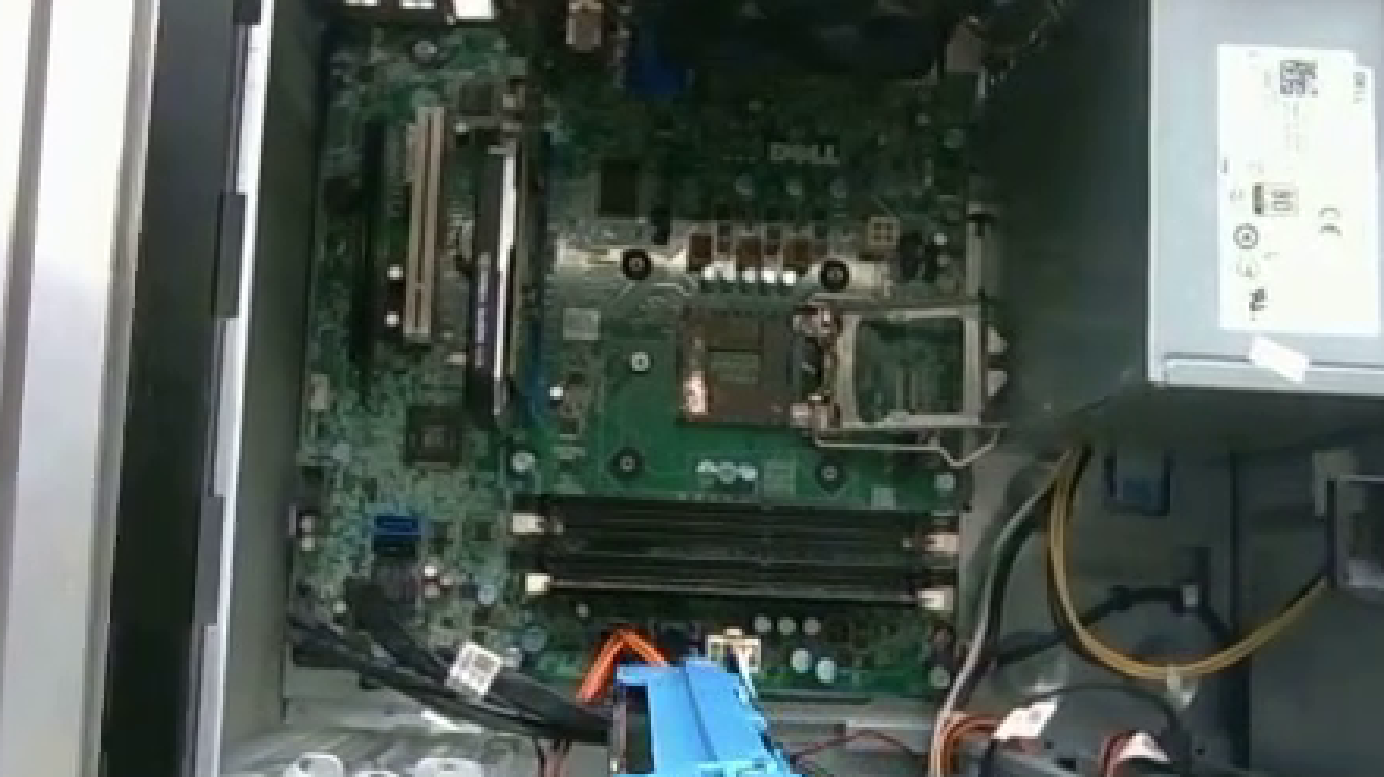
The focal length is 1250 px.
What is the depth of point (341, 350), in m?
0.460
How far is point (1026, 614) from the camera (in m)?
0.464
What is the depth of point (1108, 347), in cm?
35.2
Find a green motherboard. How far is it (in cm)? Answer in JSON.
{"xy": [586, 426], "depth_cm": 46.1}
